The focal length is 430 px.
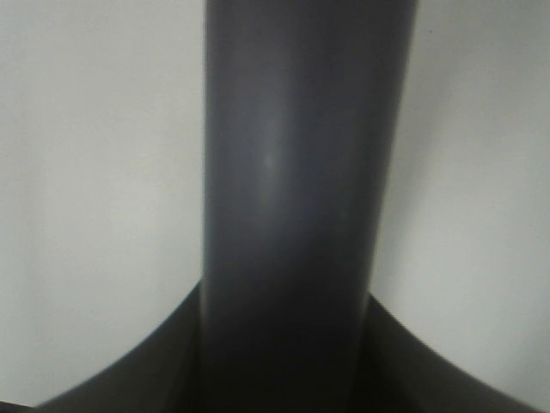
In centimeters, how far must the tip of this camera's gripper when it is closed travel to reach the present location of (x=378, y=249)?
12.5

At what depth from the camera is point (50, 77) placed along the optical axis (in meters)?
0.208

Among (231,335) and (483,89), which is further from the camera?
(483,89)

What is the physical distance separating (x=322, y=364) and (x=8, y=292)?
0.247 m

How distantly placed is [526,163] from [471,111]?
39 millimetres

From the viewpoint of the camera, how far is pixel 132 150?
0.720ft

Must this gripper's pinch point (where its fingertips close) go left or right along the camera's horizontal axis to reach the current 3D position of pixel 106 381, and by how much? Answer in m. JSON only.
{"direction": "left", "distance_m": 0.026}

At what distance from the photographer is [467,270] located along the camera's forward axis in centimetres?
23.4

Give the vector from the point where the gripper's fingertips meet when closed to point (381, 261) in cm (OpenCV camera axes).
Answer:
(5.8, 0.7, 11.5)

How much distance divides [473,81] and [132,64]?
0.514 ft

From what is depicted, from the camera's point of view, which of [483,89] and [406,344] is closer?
[406,344]

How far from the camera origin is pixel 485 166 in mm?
211

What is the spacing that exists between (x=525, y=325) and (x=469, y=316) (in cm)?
3.2

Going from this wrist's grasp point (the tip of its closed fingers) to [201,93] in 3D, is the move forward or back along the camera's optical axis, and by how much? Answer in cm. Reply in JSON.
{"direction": "forward", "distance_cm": 8.5}

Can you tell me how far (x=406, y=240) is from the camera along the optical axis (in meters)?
0.230

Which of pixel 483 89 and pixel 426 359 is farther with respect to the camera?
pixel 483 89

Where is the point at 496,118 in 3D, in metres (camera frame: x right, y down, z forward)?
(0.103, -0.034, 0.202)

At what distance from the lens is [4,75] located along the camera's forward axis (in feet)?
0.686

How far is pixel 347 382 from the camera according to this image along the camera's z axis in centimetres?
9.2

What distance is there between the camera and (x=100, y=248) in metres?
0.244

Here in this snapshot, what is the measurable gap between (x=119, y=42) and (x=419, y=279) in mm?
195

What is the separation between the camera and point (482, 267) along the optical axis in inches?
9.16

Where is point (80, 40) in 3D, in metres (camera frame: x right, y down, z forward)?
(-0.090, -0.070, 0.201)

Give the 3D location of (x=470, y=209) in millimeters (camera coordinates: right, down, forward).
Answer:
(99, 9, 220)
